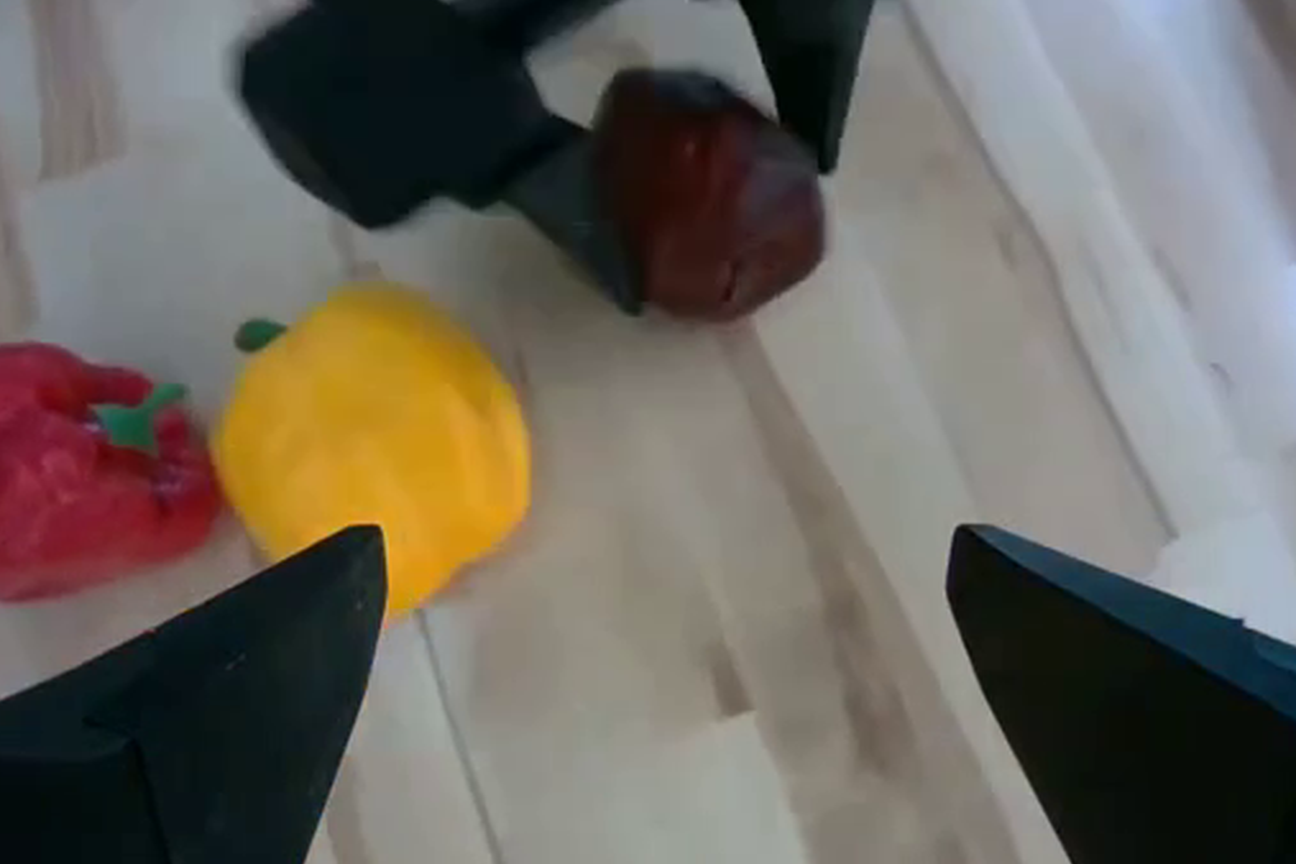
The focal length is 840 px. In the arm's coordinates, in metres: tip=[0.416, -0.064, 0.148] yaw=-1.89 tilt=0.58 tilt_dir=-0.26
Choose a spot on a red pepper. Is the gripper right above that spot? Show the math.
Red pepper: pixel (39, 466)
Going straight down, the gripper lands at: (663, 605)
Error right in the picture ≈ -0.156 m
Error up in the picture ≈ 0.032 m
Picture right, in the arm's axes = (cos(yaw), sin(yaw)) = (cos(-1.89), sin(-1.89)) = (-0.314, -0.949)
Picture up, in the arm's axes = (-sin(yaw), cos(yaw)) = (0.949, -0.314)
Move = error right × picture right + error up × picture up = -0.156 × (-0.314, -0.949) + 0.032 × (0.949, -0.314) = (0.079, 0.138) m
New position = tip + move = (0.416, -0.064) + (0.079, 0.138) = (0.495, 0.074) m
Length of the move = √(0.079² + 0.138²) = 0.159 m
Lined up (within 0.02 m)? 0.159 ≥ 0.02, so no
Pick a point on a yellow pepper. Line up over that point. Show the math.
Yellow pepper: pixel (371, 435)
Going straight down, the gripper lands at: (663, 605)
Error right in the picture ≈ -0.070 m
Error up in the picture ≈ 0.038 m
Picture right, in the arm's axes = (cos(yaw), sin(yaw)) = (cos(-1.89), sin(-1.89)) = (-0.314, -0.949)
Picture up, in the arm's axes = (-sin(yaw), cos(yaw)) = (0.949, -0.314)
Move = error right × picture right + error up × picture up = -0.070 × (-0.314, -0.949) + 0.038 × (0.949, -0.314) = (0.058, 0.054) m
New position = tip + move = (0.416, -0.064) + (0.058, 0.054) = (0.474, -0.010) m
Length of the move = √(0.058² + 0.054²) = 0.079 m
Lined up before moving (within 0.02 m)? 0.079 ≥ 0.02, so no
